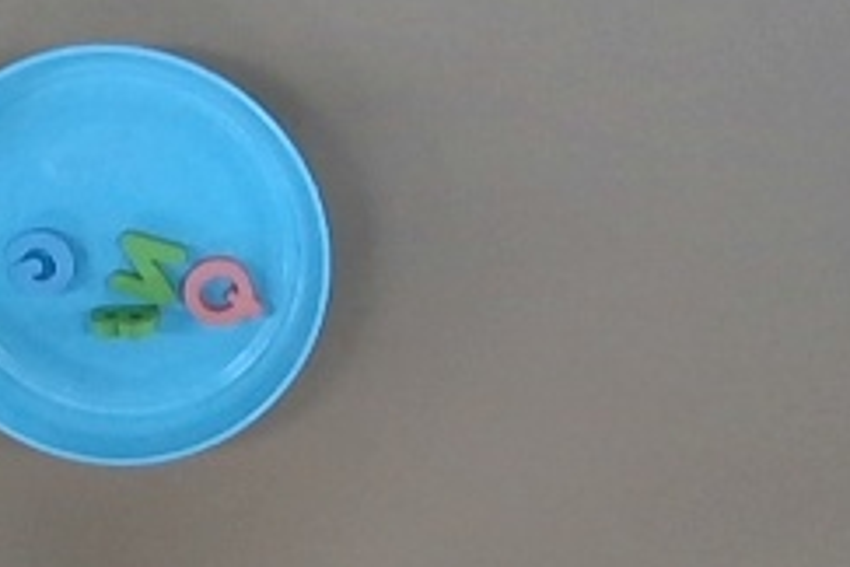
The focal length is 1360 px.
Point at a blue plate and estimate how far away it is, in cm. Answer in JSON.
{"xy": [110, 355], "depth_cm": 65.0}
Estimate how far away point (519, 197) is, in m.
0.623
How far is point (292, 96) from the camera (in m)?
0.616
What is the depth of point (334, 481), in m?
0.664
